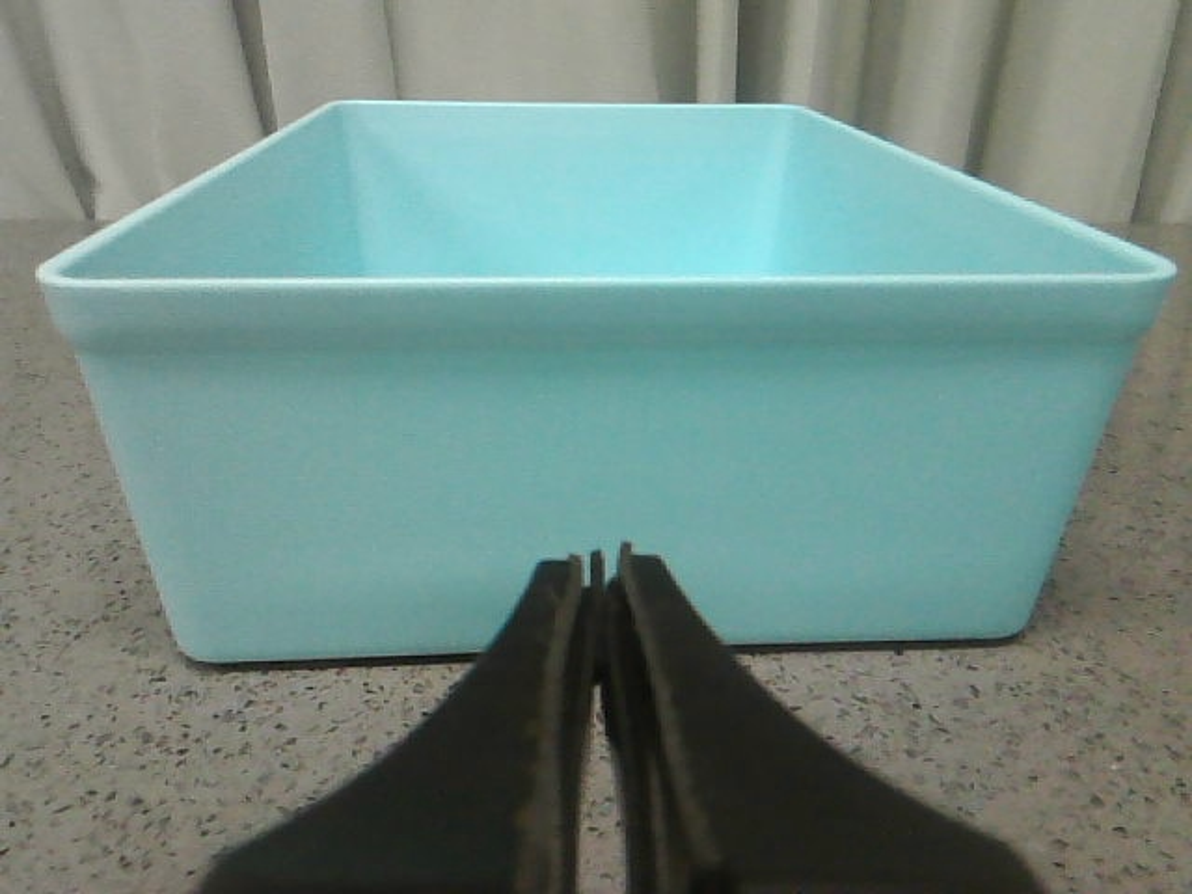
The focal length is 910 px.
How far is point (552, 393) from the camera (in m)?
0.195
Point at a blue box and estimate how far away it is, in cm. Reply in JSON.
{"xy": [596, 466], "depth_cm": 20.4}
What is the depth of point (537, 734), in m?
0.076
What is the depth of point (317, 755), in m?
0.204
